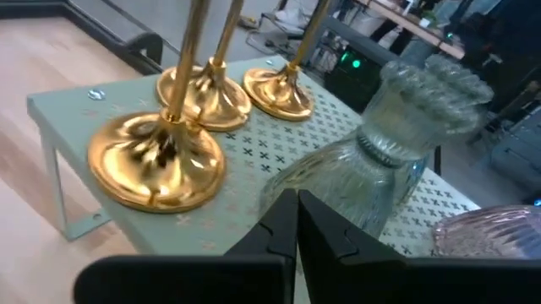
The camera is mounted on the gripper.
the pale green glassy holder at (381, 169) depth (from camera) (feet):
0.5
the spot at (504, 193) depth (from camera) (feet):
8.6
depth of the spot at (188, 226) (feet):
0.4
straight-line distance the spot at (504, 193) to the pale green glassy holder at (381, 169) (feet):
10.9
measured depth of the spot at (519, 29) (feet):
10.8
range to the spot at (506, 19) (feet):
10.8
